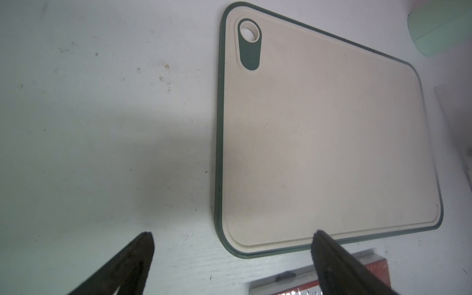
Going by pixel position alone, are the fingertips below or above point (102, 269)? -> above
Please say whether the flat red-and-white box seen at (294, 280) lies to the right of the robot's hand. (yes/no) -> yes
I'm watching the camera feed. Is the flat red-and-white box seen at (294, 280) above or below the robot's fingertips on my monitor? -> below
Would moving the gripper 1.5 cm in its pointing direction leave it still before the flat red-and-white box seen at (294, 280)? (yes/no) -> yes
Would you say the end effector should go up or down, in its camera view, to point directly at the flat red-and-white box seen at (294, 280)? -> down
